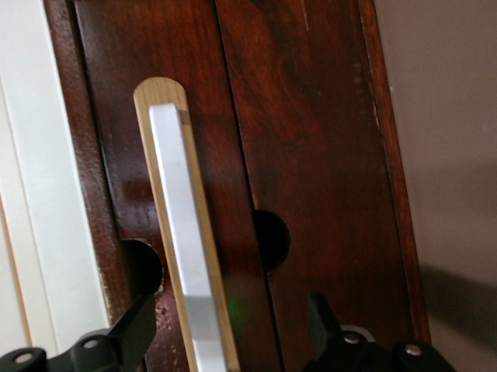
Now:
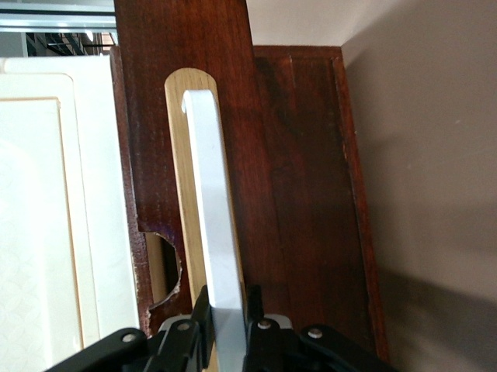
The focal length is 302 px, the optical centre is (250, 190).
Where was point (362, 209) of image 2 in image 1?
[399, 190]
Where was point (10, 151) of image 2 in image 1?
out of view
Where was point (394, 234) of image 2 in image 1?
[450, 223]
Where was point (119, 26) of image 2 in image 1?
moved
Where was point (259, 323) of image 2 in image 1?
on the gripper
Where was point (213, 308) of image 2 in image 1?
moved
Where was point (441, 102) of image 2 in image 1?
out of view
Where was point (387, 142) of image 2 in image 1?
[443, 98]
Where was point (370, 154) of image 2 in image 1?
[412, 117]
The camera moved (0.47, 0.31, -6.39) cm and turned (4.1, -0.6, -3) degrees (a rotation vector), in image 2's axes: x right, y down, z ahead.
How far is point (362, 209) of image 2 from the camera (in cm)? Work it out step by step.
Same point in image 1: (399, 190)
Lens distortion: small
Corrected for the turn = (399, 190) rotated by (-4.1, 0.6, 3) degrees = (403, 220)
Shift in x = 403 - 362 = 41 px
Pixels from centre = 403 - 250 = 153 px
Depth = (focal length * move right - pixels from centre * move ahead) / shift = (302 * 0.47 - 153 * (-6.39)) / 41 = (141.94 - (-977.67)) / 41 = 1119.61 / 41 = 27.3 cm
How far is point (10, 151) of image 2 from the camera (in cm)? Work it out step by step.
Same point in image 1: out of view, so can't triangulate
Depth ≈ 21.8 cm
